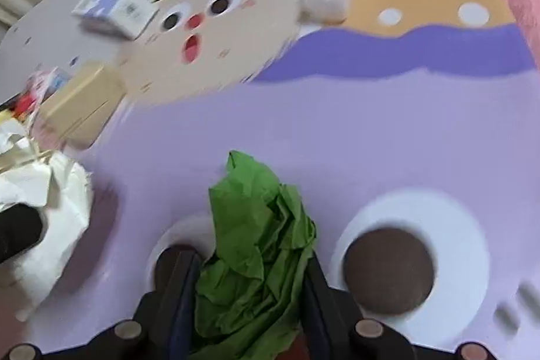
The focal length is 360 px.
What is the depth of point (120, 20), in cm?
25.4
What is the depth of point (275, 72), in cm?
19.4
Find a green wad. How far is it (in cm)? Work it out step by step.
Position in the image: (252, 292)
Edge pixels: (196, 292), (299, 307)
Apparent size = sqrt((299 - 196)^2 + (307 - 292)^2) = 104 px
Physical size ≈ 3.0 cm
Depth = focal length * physical size / apparent size = 360 * 3.0 / 104 = 10.4 cm
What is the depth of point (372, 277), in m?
0.135
